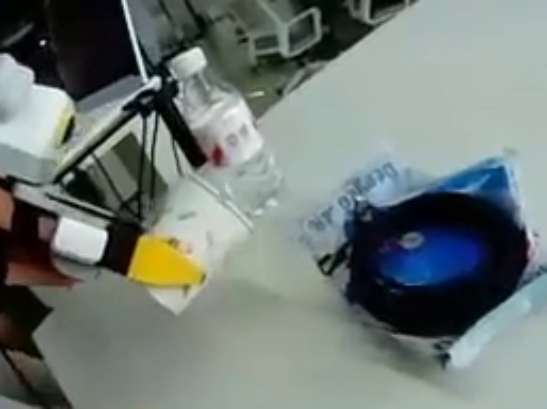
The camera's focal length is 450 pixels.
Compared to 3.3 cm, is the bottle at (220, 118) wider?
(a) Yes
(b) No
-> (a)
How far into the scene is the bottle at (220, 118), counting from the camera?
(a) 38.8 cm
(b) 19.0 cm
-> (a)
